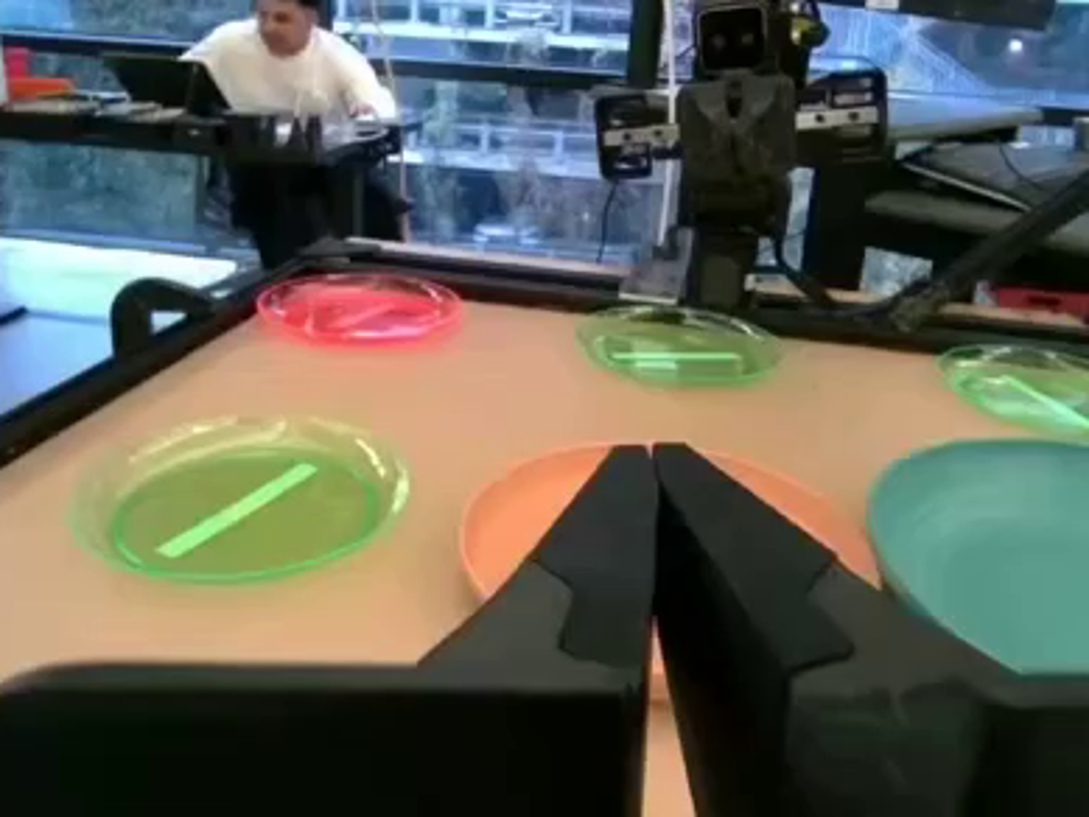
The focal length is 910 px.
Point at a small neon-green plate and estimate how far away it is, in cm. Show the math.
Pixel: (244, 499)
Endpoints: (73, 506), (406, 496)
Span in the image = √((406 − 73)² + (506 − 496)²) = 333 px
True span ≈ 16.2 cm
Depth = focal length × true span ÷ span in the image = 910 × 16.2 ÷ 333 = 44.3 cm
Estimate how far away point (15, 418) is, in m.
0.51
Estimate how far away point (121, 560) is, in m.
0.40
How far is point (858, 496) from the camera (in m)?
0.51
